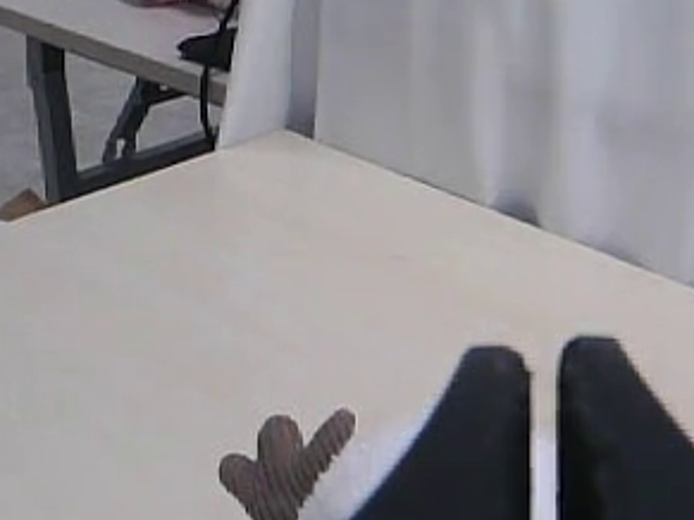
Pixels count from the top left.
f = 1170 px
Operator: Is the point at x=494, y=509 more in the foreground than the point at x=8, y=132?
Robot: Yes.
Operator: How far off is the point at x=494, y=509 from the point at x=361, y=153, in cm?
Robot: 93.4 centimeters.
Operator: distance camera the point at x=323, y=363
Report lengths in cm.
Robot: 74.8 centimeters.
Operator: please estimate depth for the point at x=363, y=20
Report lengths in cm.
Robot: 94.4 centimeters.
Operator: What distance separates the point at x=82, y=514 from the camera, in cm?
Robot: 63.2 centimeters.
